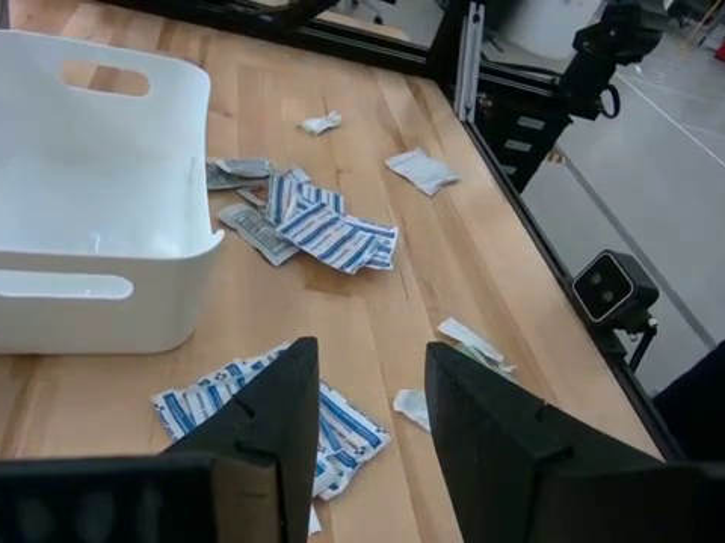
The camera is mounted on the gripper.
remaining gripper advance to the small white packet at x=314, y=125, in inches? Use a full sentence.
For the fingertips to be even with the small white packet at x=314, y=125, the arm must advance 16.3 in.

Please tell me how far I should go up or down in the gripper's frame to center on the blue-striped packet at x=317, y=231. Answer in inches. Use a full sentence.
In the tool frame, the vertical correction needed to align with the blue-striped packet at x=317, y=231 is 1.4 in down.

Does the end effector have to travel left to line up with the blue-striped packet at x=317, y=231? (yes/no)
yes

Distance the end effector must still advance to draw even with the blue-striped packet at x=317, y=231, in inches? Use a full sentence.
The fingertips would draw even with the blue-striped packet at x=317, y=231 after a forward move of 10.0 in.

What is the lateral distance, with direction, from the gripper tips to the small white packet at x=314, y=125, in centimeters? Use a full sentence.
Compared with the fingertips, the small white packet at x=314, y=125 sits off to the side by 3.0 cm left.

